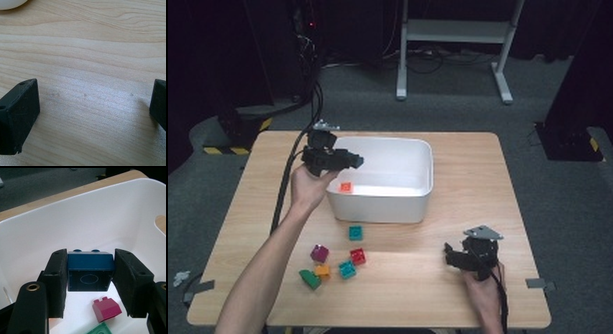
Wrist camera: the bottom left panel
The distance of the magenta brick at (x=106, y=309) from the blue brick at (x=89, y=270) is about 6.4 inches.
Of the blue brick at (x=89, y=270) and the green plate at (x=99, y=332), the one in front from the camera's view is the blue brick.
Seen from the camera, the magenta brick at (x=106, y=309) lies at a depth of 9.3 inches.
